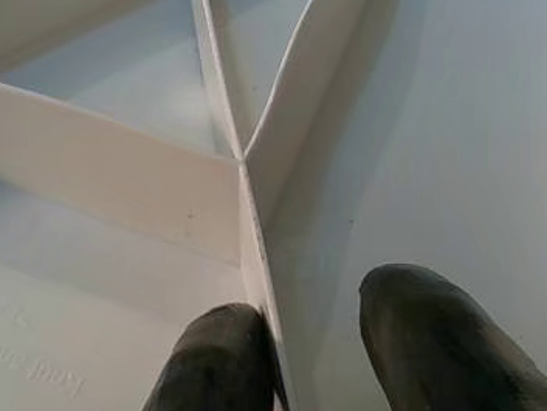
**Which one's further back, the surface at (408, 404) or the surface at (140, 253)?**
The surface at (140, 253)

**I need to know which of the surface at (259, 309) and the surface at (163, 39) is farther from the camera.**
The surface at (163, 39)

**Tell me the distance from the viewpoint to the surface at (491, 16). No need to be exact.**
18 cm

